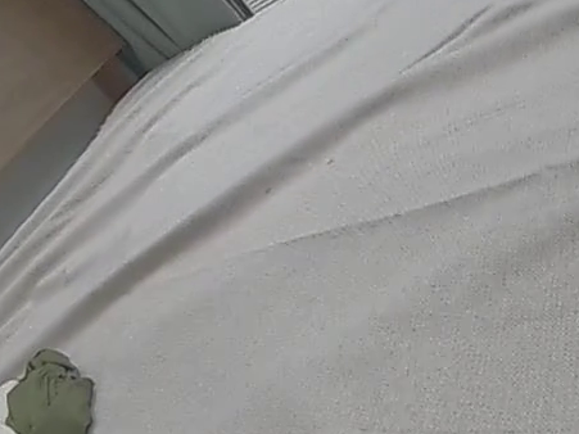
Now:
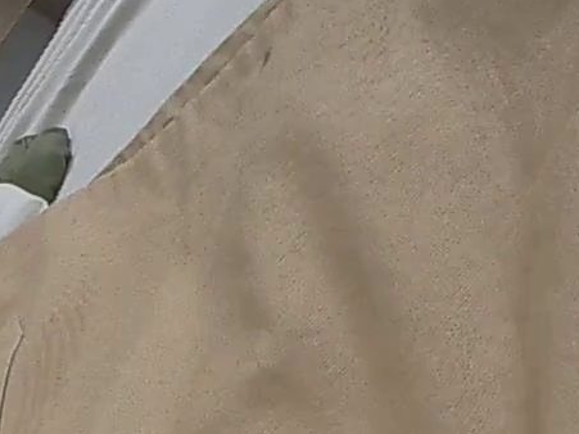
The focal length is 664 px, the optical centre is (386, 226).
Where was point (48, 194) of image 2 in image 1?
out of view
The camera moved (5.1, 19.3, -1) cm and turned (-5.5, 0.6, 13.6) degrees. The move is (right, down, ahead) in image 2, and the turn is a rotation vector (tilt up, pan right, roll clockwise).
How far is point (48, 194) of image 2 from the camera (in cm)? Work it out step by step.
In image 1: out of view, so can't triangulate
Estimated depth ≈ 43.7 cm
